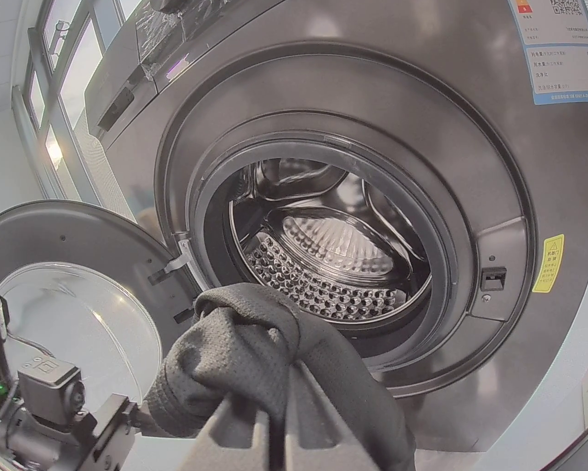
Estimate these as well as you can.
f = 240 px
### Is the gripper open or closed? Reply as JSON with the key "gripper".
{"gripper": "closed"}

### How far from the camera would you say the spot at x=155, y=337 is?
32.7 centimeters.

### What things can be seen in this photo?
A front-loading washing machine with stickers on its front, a dark grey cloth, gripper jaws, part of a robot mechanism and a window are in view.

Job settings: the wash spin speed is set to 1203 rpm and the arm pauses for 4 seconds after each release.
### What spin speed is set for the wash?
The spin speed is set to 1203 rpm.

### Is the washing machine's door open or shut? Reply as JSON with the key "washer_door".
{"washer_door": "open"}

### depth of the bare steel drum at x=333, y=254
59.6 centimeters.

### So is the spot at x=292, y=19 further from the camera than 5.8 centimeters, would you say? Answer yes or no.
Yes.

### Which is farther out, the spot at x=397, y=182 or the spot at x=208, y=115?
The spot at x=208, y=115.

